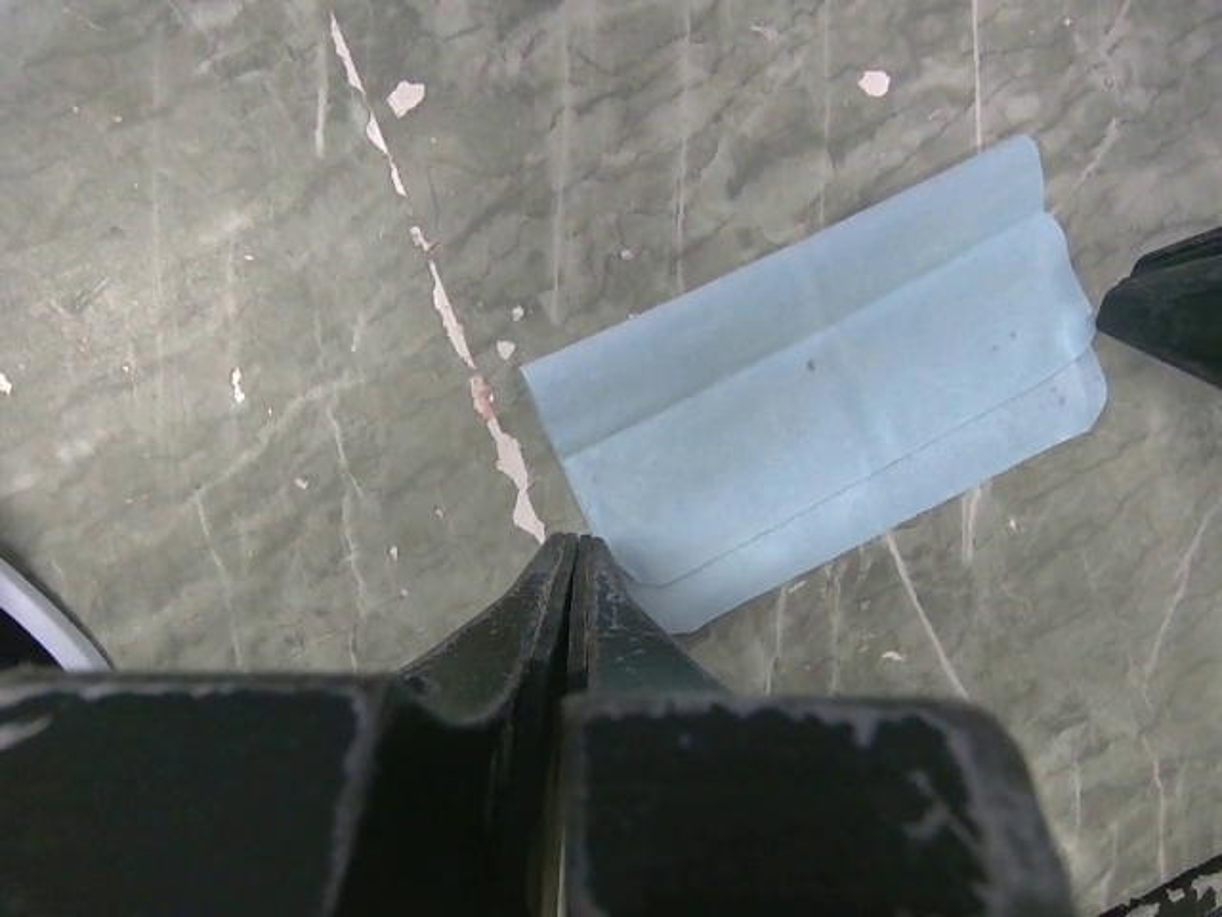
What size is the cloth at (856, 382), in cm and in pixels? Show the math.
Physical size ≈ 13.9 cm
Opposite edges: (583, 510), (1078, 279)
Size in pixels = sqrt((1078 - 583)^2 + (510 - 279)^2) = 546 px
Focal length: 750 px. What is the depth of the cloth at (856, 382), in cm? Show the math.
Depth = focal length * physical size / size in pixels = 750 * 13.9 / 546 = 19.1 cm
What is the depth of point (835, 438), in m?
0.182
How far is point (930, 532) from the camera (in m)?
0.187
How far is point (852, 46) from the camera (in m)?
0.181
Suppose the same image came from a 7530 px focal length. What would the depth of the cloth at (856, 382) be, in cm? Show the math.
Depth = focal length * physical size / size in pixels = 7530 * 13.9 / 546 = 191.7 cm
